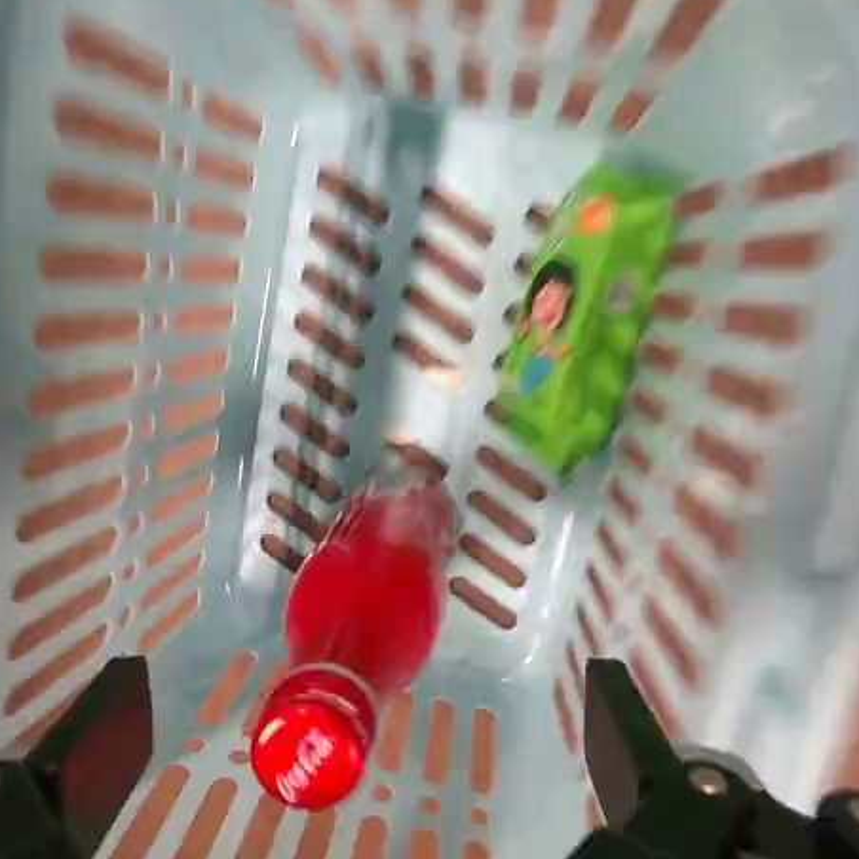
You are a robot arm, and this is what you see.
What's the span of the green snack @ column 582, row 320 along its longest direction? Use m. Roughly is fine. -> About 0.12 meters.
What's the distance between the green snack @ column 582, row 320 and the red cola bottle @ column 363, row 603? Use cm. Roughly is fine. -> About 14 centimeters.
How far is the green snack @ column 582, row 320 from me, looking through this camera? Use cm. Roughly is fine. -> About 28 centimeters.
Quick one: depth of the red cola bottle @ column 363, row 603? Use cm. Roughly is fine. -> About 20 centimeters.
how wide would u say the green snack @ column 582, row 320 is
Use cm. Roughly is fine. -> About 5 centimeters.
